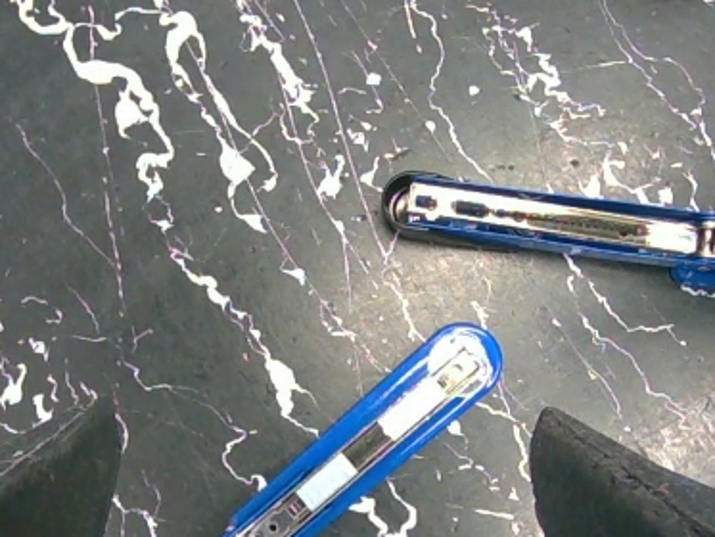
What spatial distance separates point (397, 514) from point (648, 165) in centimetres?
20.4

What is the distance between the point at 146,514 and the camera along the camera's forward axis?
35.7 centimetres

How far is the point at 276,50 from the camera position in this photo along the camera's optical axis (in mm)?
382

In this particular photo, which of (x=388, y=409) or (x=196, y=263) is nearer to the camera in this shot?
(x=388, y=409)

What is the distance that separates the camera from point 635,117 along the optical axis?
36.8 centimetres

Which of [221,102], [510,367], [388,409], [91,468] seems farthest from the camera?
[221,102]

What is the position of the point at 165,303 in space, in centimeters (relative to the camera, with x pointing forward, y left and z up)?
(36.9, 9.5, -1.8)

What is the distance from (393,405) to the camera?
33.4cm

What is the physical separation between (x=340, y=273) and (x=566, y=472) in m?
0.249

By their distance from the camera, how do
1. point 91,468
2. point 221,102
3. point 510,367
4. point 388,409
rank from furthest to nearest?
1. point 221,102
2. point 510,367
3. point 388,409
4. point 91,468

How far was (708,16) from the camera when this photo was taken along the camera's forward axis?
1.222 ft

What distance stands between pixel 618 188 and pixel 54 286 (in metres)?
0.280

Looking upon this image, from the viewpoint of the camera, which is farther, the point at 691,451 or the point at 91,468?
the point at 691,451

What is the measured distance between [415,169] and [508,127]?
0.162 ft

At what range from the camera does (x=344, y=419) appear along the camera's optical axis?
13.82 inches

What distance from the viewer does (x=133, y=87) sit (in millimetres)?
383

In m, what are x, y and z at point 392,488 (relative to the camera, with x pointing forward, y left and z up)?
(0.353, -0.016, -0.105)

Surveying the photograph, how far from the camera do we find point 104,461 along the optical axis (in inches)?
5.33

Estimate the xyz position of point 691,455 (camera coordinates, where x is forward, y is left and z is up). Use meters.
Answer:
(0.348, -0.155, -0.087)

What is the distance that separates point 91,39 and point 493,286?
0.782 feet

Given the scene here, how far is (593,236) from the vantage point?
341 mm

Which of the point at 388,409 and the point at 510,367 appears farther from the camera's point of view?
the point at 510,367

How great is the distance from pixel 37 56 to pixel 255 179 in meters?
0.132
